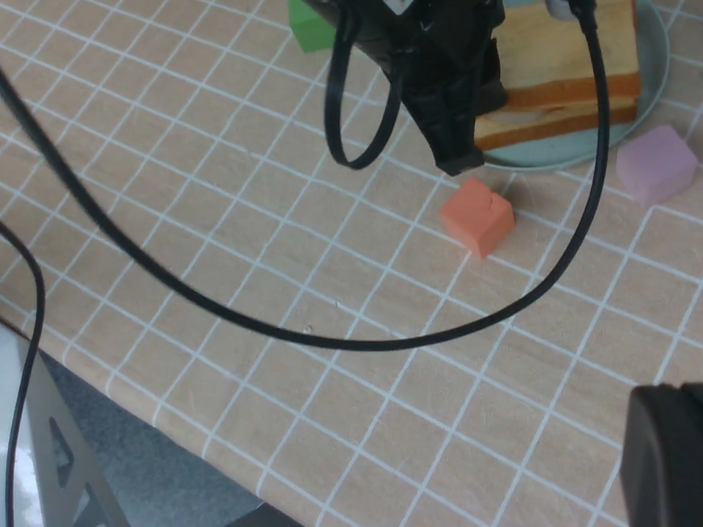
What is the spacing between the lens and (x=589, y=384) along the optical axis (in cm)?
41.0

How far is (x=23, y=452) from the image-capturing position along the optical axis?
1.798 ft

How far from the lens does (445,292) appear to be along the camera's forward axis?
18.40 inches

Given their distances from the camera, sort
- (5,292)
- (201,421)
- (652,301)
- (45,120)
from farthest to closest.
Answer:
(45,120) > (5,292) > (201,421) > (652,301)

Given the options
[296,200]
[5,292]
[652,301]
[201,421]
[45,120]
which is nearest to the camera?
[652,301]

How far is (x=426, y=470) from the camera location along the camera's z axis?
0.42 m

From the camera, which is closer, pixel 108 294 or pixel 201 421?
pixel 201 421

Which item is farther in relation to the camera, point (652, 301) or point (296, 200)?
point (296, 200)

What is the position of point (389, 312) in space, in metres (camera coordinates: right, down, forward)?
(0.027, 0.035, 0.475)

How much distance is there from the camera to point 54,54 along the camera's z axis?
693 millimetres

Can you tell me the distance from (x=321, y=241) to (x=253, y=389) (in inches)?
4.82

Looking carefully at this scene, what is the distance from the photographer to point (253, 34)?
2.045 ft

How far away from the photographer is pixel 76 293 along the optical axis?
22.46 inches

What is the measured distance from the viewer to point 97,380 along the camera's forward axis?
53.1 cm

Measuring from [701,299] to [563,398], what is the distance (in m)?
0.11

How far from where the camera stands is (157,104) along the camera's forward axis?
0.62 m

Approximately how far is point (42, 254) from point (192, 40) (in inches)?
9.30

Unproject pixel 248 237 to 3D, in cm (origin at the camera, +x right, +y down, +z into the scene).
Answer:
(-8.1, -2.1, 53.9)

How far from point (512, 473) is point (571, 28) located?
0.31m

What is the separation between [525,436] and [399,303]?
128mm

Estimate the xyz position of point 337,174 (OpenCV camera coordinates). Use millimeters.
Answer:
(-11, -71, 535)

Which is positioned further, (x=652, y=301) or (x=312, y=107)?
(x=312, y=107)

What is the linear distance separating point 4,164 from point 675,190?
587mm
